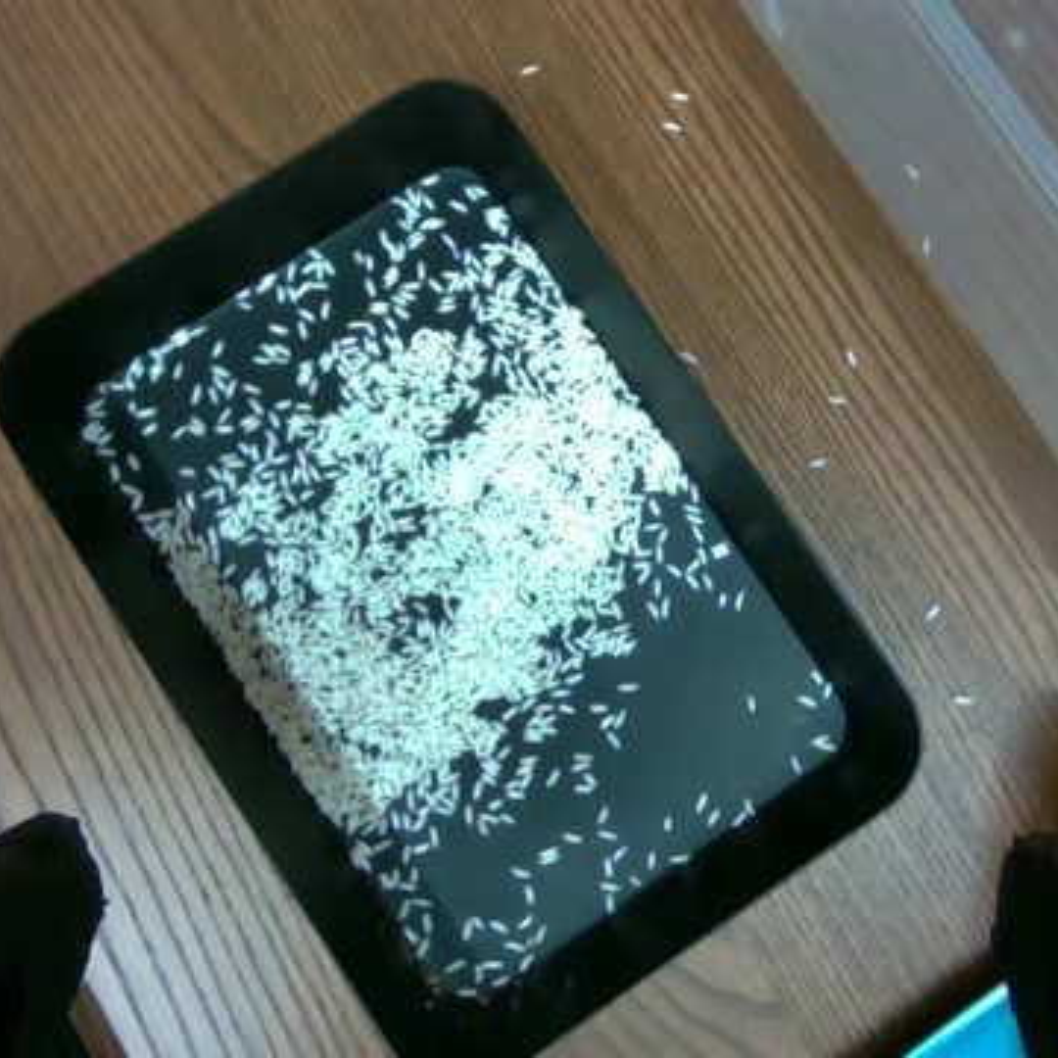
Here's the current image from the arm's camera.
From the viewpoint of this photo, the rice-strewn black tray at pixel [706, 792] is 32 cm away.
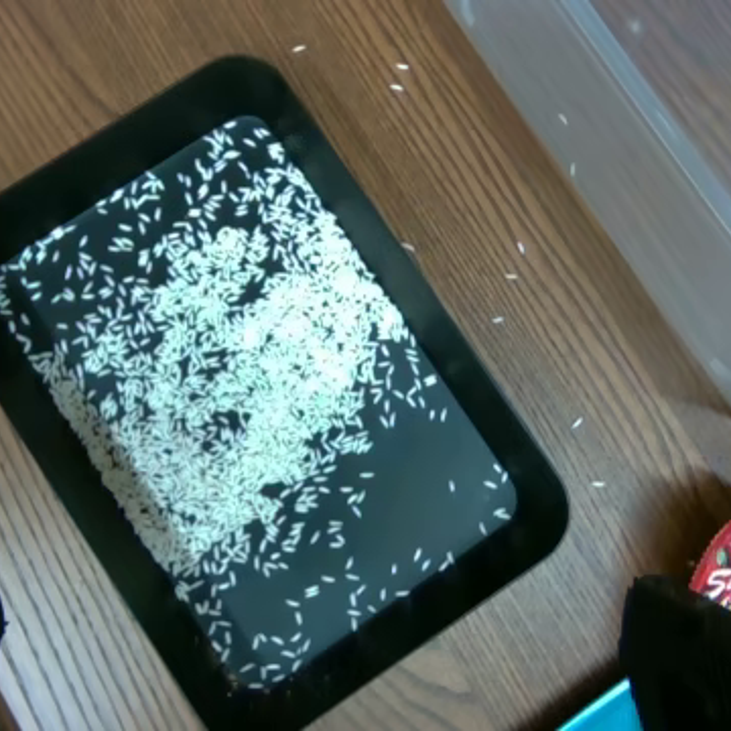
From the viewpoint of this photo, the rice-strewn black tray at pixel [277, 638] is 32 cm away.
